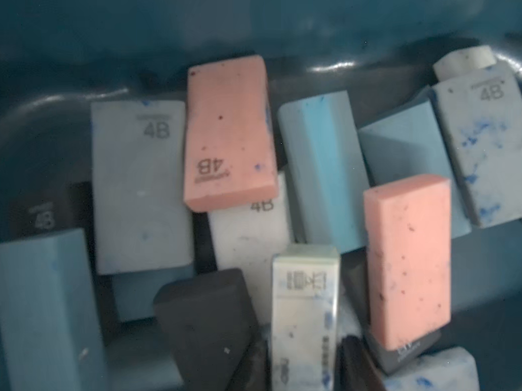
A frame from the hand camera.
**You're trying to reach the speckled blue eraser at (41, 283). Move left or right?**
Left!

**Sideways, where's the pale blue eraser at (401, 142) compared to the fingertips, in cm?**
3.0 centimeters to the right, roughly.

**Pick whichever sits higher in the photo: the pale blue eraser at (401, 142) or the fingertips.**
The pale blue eraser at (401, 142) is higher in the photo.

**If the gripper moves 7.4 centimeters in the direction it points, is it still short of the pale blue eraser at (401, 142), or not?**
No.

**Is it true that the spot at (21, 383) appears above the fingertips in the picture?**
No.

